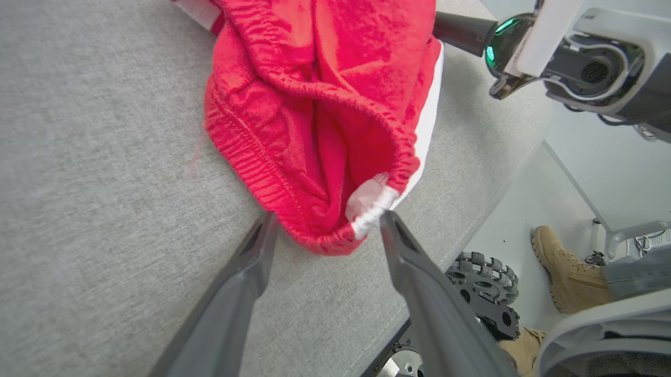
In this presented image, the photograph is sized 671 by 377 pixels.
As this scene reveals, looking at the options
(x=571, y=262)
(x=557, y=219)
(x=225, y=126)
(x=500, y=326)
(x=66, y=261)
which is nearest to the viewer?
(x=66, y=261)

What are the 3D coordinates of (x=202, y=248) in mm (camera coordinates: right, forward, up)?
(-57, 108, -20)

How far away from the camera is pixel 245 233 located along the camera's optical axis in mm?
120

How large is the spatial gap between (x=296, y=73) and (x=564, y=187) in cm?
208.0

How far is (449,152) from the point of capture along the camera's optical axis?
0.238 meters

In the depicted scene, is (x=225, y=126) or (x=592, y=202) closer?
(x=225, y=126)

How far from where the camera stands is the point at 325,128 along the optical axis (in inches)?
5.00

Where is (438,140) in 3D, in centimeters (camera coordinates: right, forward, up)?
(9.4, 23.2, 5.6)

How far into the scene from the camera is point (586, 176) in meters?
1.495

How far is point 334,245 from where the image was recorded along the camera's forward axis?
0.115 metres

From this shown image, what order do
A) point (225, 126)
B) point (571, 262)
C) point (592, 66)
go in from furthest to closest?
1. point (571, 262)
2. point (592, 66)
3. point (225, 126)

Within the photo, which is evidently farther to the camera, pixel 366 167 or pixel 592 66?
pixel 592 66

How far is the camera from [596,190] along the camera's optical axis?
1499mm

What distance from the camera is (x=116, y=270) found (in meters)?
0.091

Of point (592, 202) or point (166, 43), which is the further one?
point (592, 202)

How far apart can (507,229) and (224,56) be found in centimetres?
130.6

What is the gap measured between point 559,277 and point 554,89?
121.8cm

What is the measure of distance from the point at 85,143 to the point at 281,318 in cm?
11.0

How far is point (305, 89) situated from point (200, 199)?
0.219ft

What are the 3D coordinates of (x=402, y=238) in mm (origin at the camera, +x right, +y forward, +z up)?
(24, 90, -13)

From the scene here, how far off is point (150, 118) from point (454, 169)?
228mm

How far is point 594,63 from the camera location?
6.77 inches

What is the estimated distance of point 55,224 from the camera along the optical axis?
8.6 centimetres
